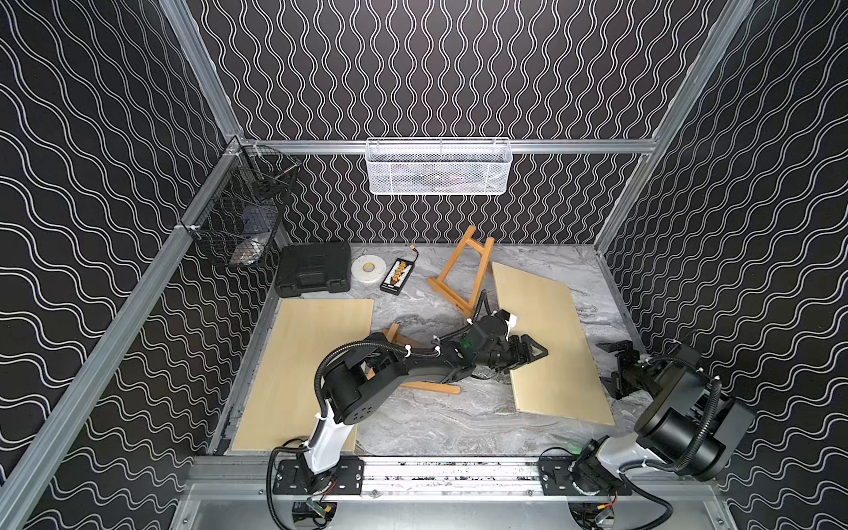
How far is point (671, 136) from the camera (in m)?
0.907
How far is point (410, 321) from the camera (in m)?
1.028
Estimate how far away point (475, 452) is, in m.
0.797
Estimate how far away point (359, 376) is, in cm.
53.1
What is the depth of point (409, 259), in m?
1.182
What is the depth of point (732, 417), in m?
0.444
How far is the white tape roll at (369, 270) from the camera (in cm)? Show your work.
Actual size ≈ 12.5 cm
Edges: (351, 270), (387, 270)
Size in the image = 387 - 351 = 36 px
Focal length ≈ 330 px
Depth = focal length · actual size / size in the image = 330 · 12.5 / 36 = 114.6 cm
